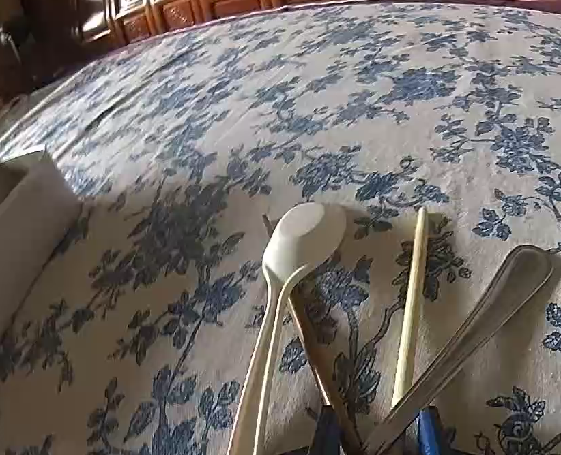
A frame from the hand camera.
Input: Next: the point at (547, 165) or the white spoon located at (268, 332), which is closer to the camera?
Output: That's the white spoon located at (268, 332).
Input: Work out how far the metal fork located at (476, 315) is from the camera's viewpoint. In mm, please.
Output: Roughly 136 mm from the viewpoint.
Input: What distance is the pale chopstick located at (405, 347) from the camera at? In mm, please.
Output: I'd estimate 131 mm.
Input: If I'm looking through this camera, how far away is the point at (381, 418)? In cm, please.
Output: That's 11.9 cm.
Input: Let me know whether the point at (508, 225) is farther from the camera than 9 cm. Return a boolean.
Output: True
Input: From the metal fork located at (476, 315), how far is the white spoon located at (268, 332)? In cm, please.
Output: The distance is about 7.6 cm.
